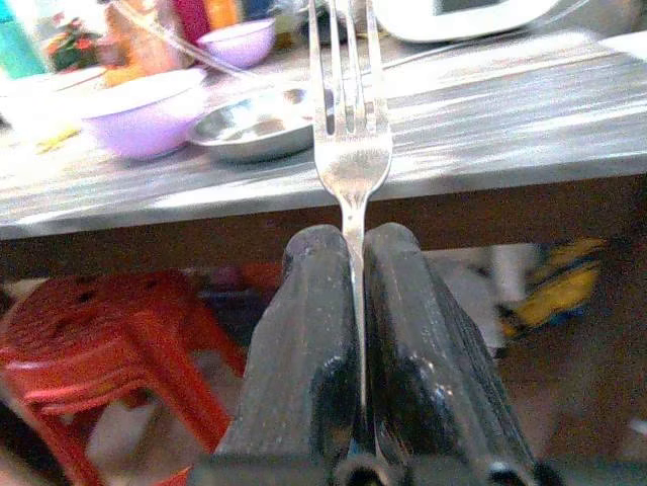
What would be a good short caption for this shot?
A gripper holds up a fork beside a busy tabletop.
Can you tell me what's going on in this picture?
A gripper with two dark fingers holds an upright fork in front of a cluttered table with bowls on it, with a plastic stool off to the lower left.
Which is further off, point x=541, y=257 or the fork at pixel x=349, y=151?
point x=541, y=257
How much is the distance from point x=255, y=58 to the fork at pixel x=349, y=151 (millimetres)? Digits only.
665
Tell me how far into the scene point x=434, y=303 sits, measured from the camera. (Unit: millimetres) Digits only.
67
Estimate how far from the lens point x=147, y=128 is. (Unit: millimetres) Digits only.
398
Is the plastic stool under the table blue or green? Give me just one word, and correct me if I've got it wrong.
Red
